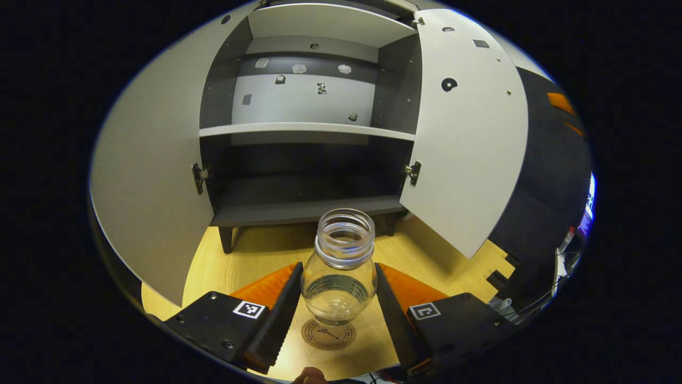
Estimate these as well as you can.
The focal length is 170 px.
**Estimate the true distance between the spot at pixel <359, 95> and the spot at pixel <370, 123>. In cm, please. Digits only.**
12.2

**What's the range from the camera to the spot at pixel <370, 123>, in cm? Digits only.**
55.9

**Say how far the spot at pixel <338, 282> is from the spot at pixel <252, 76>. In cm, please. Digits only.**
62.0

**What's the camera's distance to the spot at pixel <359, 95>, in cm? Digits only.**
49.7

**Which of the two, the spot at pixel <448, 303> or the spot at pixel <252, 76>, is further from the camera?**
spot at pixel <252, 76>

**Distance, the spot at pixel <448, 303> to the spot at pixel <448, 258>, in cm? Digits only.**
39.9

